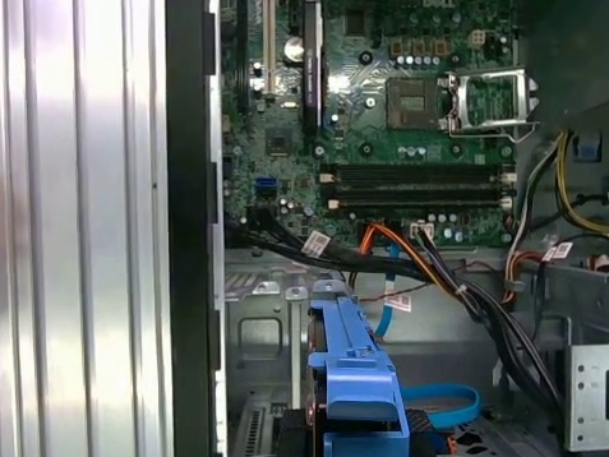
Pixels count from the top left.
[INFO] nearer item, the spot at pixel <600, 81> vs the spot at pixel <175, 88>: the spot at pixel <175, 88>
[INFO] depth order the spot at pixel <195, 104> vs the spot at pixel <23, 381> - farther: the spot at pixel <23, 381>
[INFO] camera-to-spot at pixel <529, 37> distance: 40.8 cm
